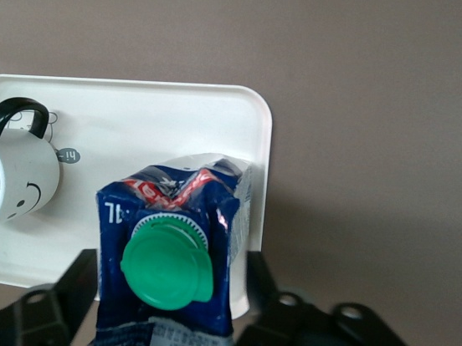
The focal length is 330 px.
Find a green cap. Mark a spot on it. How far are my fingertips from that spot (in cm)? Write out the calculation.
Where the fingertips would meet: pixel (174, 264), depth ~ 16.4 cm
Green cap: pixel (166, 268), depth ~ 11.5 cm
Forward = object depth - fingertip depth = 11.5 - 16.4 = -4.9 cm
Right of the fingertips ~ 0.0 cm
Down from the fingertips ~ -1.6 cm
Straight-line distance = sqrt(forward**2 + right**2 + down**2) = sqrt((-4.9)**2 + 0.0**2 + (-1.6)**2) = 5.2 cm
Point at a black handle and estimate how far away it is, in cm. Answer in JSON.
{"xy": [3, 112], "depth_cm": 26.6}
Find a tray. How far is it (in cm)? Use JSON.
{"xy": [115, 128], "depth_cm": 32.4}
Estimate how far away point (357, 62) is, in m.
0.287
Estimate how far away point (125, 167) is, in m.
0.323
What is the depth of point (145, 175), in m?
0.178
